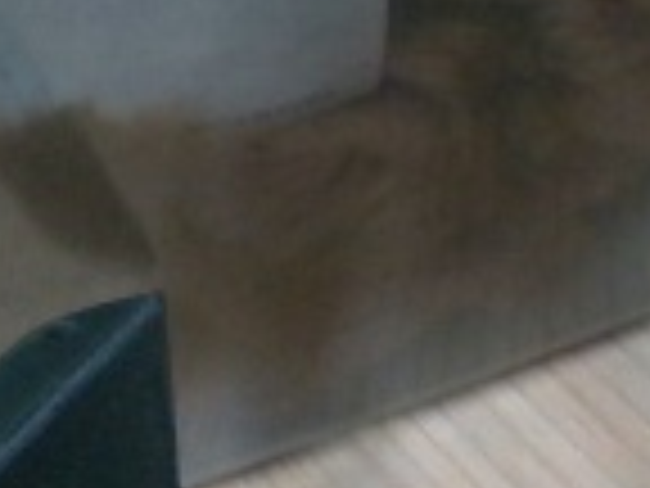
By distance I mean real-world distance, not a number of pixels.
The distance from pixel (634, 137) to pixel (259, 210) is 4.5 cm.
The distance from the camera to pixel (634, 137) is 11.4 cm.
Of pixel (589, 327) and pixel (327, 282), the shallower in depth is pixel (327, 282).
From the look of it, pixel (584, 417) is 14.1 cm from the camera.
Between pixel (259, 210) and pixel (309, 372), the one that comes first in depth is pixel (259, 210).
The straight-line distance between pixel (327, 282) and pixel (589, 327) is 4.8 cm.
